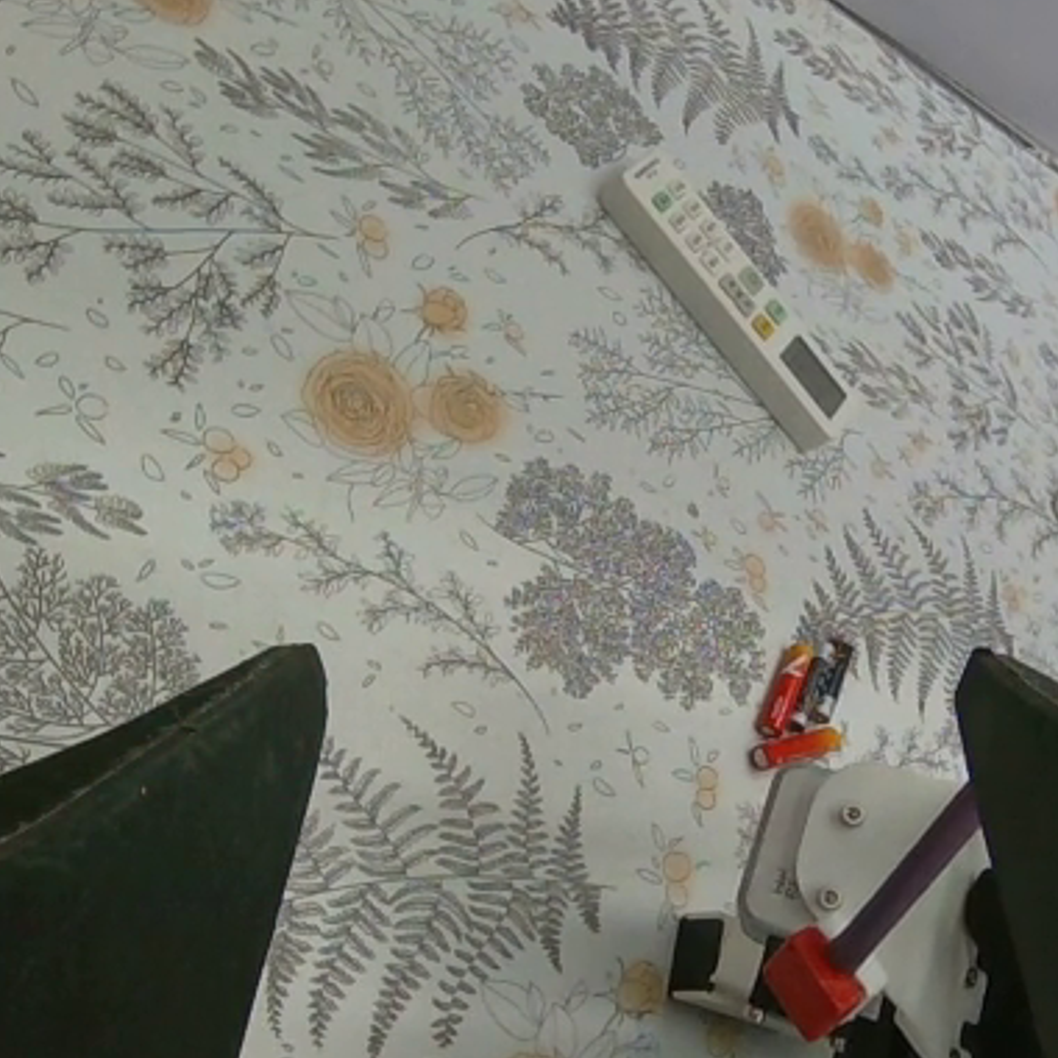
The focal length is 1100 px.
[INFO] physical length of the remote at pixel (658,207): 15 cm
